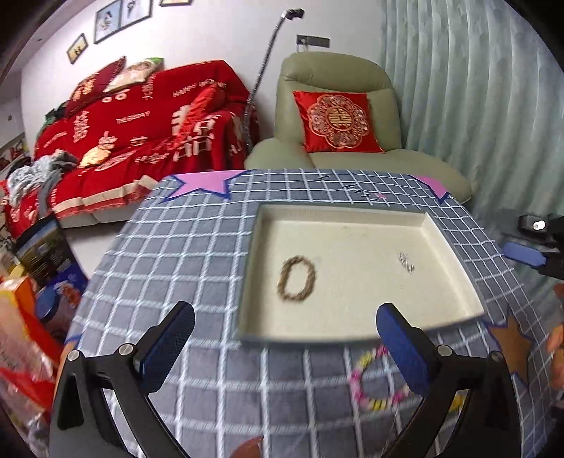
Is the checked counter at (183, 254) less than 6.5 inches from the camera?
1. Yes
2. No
2
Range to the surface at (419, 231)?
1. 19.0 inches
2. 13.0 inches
2
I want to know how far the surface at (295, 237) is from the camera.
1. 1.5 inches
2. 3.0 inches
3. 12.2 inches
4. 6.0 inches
3
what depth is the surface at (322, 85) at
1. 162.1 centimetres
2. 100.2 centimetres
2
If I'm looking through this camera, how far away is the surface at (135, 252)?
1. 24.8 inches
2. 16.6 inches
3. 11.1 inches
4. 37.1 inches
3
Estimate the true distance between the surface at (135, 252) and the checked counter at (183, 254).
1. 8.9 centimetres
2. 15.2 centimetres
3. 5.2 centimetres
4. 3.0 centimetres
1
